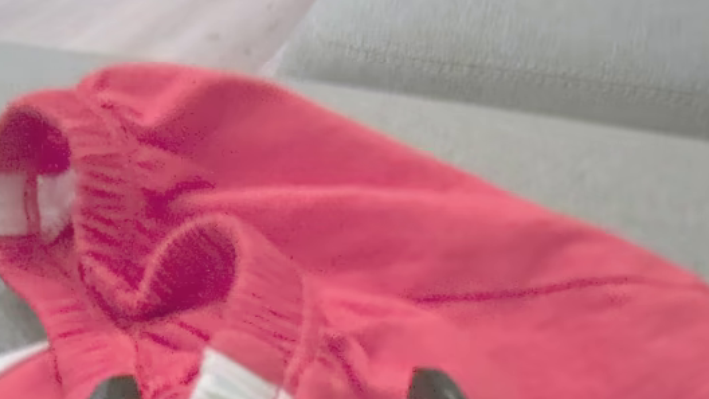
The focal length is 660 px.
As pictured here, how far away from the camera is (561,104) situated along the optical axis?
46.6cm

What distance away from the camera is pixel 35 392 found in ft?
0.444

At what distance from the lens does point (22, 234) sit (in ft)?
0.607

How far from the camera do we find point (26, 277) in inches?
6.86

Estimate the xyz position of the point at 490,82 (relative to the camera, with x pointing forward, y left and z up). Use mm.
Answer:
(476, -87, 73)

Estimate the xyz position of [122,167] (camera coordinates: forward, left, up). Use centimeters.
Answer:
(17.2, 6.0, 0.9)

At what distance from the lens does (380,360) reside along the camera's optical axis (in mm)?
132

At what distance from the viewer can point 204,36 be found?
1403 mm

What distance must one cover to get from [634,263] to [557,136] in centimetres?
14.4

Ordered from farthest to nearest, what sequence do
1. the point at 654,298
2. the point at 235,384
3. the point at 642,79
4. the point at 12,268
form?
the point at 642,79 → the point at 12,268 → the point at 654,298 → the point at 235,384

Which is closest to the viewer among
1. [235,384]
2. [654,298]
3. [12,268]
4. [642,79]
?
[235,384]

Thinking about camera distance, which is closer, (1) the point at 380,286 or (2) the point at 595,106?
(1) the point at 380,286

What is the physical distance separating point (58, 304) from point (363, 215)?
0.082 m

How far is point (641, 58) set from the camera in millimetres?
464

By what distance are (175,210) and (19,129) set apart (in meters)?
0.049

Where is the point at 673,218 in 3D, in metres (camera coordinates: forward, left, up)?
(0.243, -0.107, -0.008)

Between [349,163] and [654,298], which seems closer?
[654,298]

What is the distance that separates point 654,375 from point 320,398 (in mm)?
75

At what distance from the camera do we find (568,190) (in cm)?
25.7

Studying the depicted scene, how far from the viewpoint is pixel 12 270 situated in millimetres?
177

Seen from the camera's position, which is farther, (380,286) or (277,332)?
(380,286)

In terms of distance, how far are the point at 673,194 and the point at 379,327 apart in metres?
0.163
